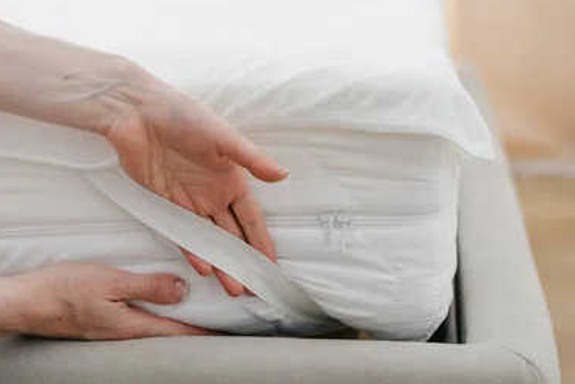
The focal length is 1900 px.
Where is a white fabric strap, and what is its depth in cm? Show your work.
Position in the image: (210, 245)
Opposite edges: (87, 171), (334, 322)
Span in pixels = √((334 - 87)² + (322 - 171)²) = 289 px
Actual span ≈ 26.7 cm
Depth = focal length · actual span / span in pixels = 1900 · 26.7 / 289 = 175.5 cm
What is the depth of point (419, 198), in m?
1.739
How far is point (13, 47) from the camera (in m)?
1.749
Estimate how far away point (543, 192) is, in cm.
376.8
